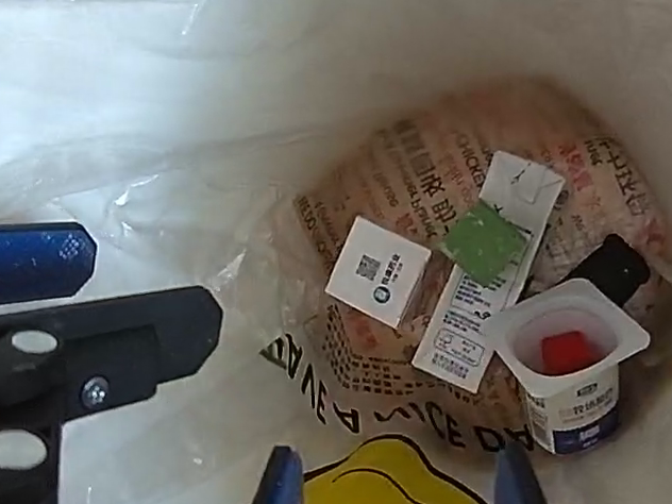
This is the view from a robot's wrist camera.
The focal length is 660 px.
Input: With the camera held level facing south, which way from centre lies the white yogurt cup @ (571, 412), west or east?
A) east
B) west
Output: B) west
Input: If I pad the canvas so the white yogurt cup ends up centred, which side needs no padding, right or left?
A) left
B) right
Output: A) left
